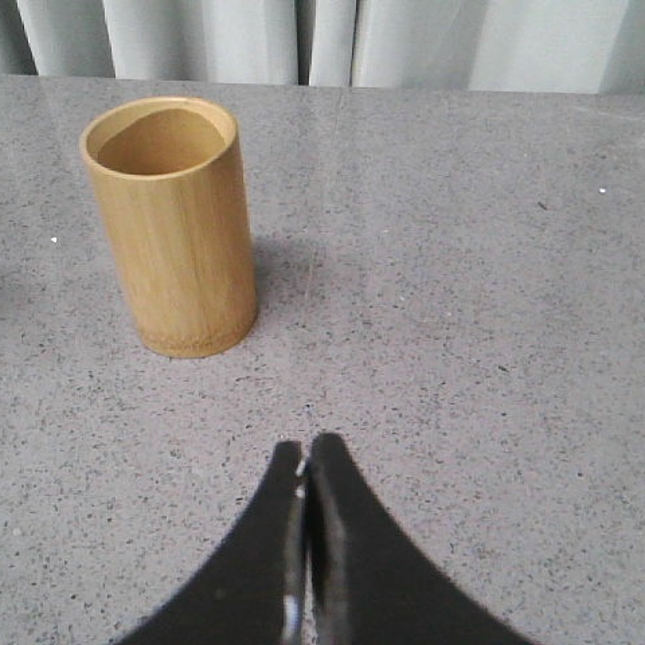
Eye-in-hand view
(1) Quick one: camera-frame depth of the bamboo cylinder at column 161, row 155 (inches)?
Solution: About 14.8 in from the camera.
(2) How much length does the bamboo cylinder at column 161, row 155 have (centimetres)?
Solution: Maybe 14.4 cm.
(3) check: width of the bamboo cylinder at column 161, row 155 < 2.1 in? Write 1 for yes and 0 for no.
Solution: 0
